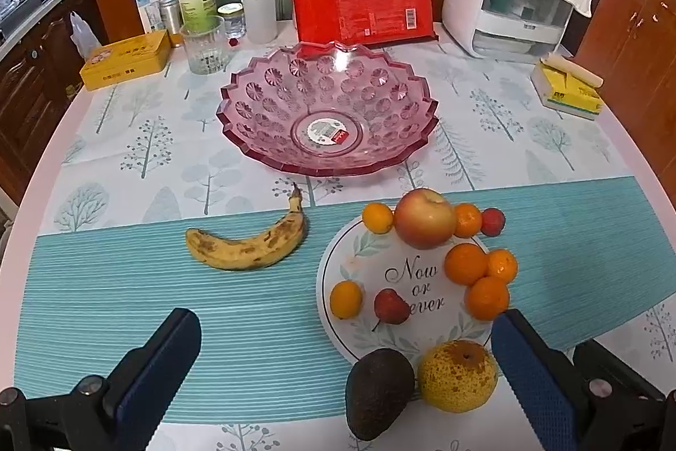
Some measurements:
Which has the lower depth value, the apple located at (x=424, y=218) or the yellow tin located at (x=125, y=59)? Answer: the apple
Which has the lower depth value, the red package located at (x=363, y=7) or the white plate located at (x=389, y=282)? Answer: the white plate
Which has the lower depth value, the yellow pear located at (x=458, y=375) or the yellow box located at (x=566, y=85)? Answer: the yellow pear
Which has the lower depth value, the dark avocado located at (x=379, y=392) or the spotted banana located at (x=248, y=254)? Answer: the dark avocado
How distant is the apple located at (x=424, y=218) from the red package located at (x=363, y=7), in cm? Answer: roughly 42.0 cm
